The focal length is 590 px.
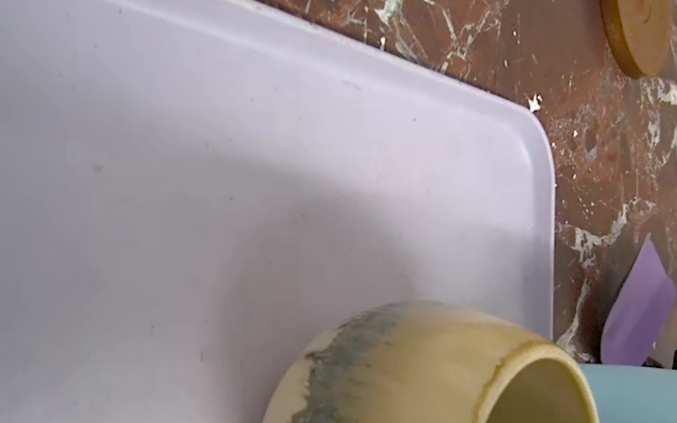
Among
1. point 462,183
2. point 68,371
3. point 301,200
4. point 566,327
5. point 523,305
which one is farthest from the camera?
point 566,327

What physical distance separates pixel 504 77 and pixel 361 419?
22.4 centimetres

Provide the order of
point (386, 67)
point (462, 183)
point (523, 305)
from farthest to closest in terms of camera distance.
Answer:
point (523, 305) > point (462, 183) > point (386, 67)

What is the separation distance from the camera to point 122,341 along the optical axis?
169mm

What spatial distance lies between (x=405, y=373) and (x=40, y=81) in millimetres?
115

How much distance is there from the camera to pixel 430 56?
275mm

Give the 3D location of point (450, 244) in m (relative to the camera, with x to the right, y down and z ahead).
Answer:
(0.053, 0.016, 0.272)

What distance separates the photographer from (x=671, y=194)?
48.7cm

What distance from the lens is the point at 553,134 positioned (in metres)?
0.35

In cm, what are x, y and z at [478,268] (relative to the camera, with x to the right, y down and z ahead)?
(7.0, 2.7, 28.6)

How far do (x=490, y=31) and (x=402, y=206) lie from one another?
0.371 ft

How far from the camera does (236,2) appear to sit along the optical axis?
0.19m

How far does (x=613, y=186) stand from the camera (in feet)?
1.33

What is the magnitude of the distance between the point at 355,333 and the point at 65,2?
0.365ft

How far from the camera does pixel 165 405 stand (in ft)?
0.57

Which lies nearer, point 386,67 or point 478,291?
point 386,67

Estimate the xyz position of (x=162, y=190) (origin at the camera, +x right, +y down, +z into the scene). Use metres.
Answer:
(-0.051, -0.005, 0.181)

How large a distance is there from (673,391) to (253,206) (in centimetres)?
16.9

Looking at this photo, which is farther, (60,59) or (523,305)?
(523,305)

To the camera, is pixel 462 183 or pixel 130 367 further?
pixel 462 183

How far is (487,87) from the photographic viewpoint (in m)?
0.31

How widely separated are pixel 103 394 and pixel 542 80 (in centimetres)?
28.3

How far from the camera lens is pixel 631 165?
0.43m
